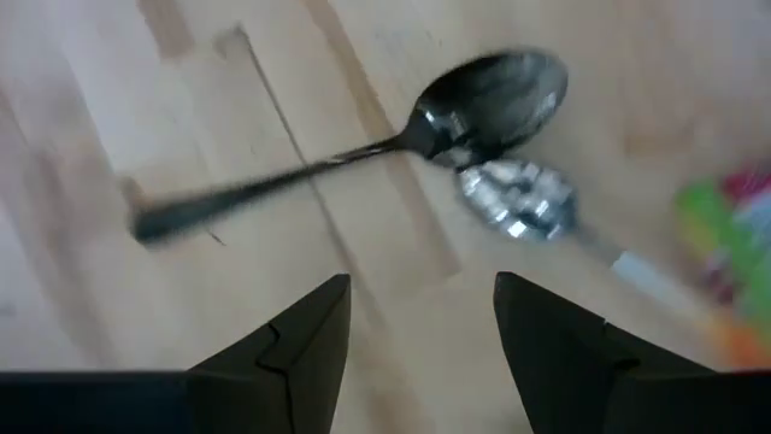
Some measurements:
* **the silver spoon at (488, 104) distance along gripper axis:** 6.6 centimetres.
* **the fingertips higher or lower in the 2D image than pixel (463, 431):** Higher.
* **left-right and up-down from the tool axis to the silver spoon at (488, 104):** Right by 2.9 centimetres, up by 4.6 centimetres.
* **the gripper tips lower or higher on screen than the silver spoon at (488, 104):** Lower.
